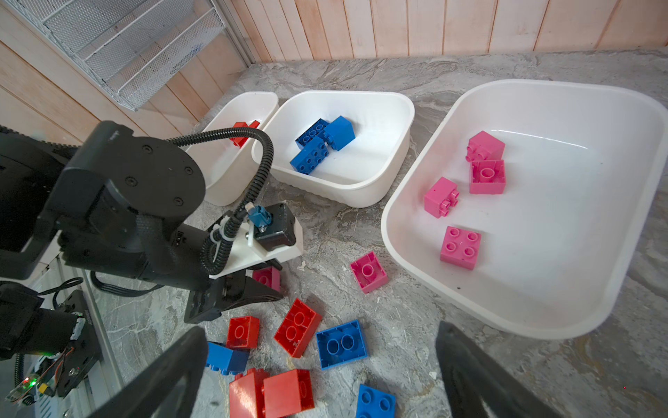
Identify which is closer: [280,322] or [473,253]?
[473,253]

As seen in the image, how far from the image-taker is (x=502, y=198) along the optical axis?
0.266 metres

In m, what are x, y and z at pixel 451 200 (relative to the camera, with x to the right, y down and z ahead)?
(0.156, -0.005, 0.271)

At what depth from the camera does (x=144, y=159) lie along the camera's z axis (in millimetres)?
150

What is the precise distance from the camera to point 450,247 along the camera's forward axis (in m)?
0.245

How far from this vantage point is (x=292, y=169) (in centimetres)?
42.5

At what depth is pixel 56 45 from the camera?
1.527 ft

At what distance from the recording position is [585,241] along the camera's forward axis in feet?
0.708

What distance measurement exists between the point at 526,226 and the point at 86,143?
372 mm

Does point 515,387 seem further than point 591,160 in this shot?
No

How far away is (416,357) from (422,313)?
0.038 meters

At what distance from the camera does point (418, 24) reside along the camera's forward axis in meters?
0.458

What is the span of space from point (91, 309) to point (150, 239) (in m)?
0.476

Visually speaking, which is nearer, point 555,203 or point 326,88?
point 555,203

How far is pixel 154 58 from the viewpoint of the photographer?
1.848ft

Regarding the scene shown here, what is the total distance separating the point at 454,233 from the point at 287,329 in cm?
21.0

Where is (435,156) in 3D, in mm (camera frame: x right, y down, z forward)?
(141, -53, 277)
